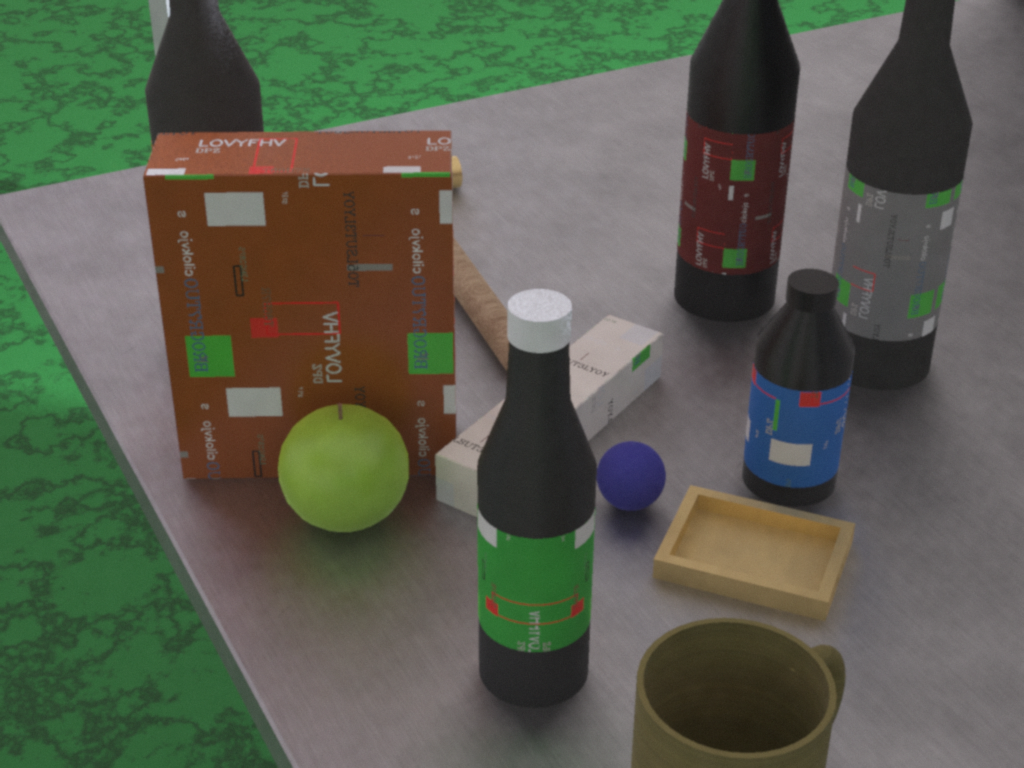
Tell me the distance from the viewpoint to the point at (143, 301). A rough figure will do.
Estimated at 121 cm.
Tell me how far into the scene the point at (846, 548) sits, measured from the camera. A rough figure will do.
95 cm, roughly.
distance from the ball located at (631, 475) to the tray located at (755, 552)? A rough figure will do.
Best guess: 9 cm.
